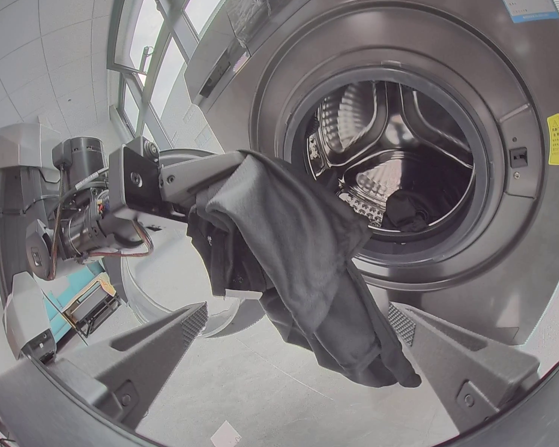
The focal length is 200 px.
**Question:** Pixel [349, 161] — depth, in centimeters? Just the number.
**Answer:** 57

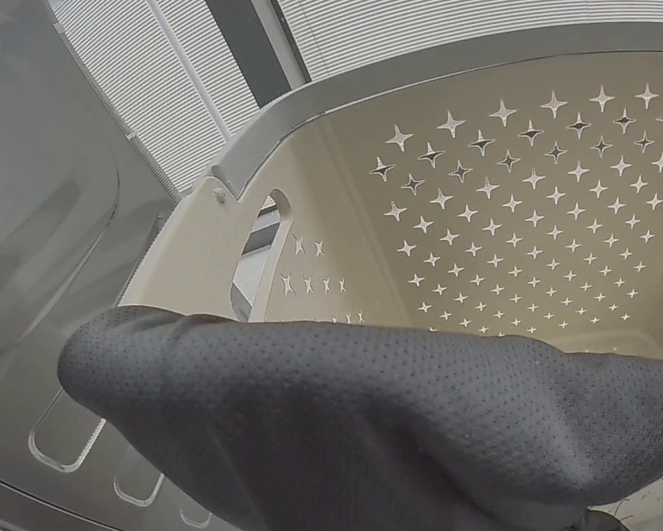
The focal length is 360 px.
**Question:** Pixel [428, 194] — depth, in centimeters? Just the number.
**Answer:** 30

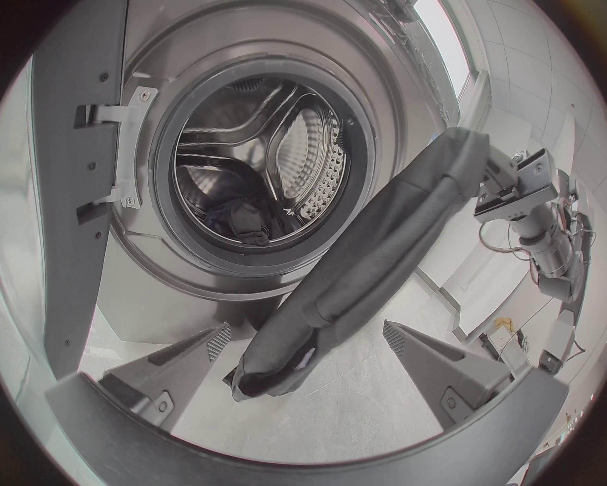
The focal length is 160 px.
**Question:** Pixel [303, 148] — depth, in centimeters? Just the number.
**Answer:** 47

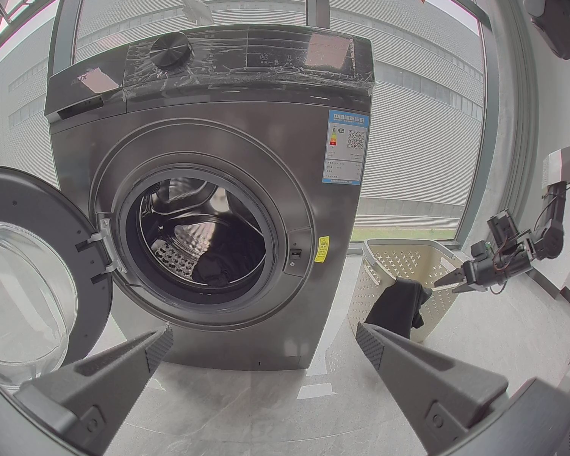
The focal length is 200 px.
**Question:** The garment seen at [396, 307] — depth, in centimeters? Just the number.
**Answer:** 50

